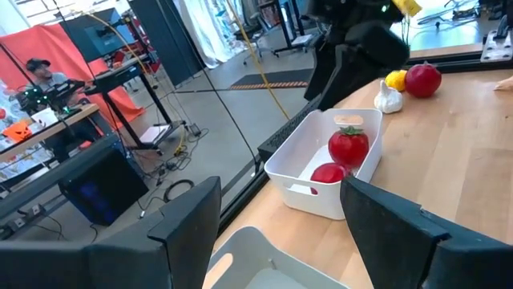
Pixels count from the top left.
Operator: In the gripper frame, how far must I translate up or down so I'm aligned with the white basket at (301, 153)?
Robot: down by 0.127m
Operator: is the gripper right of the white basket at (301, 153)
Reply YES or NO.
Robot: NO
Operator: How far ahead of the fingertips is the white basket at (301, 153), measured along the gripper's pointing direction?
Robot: approximately 0.368m
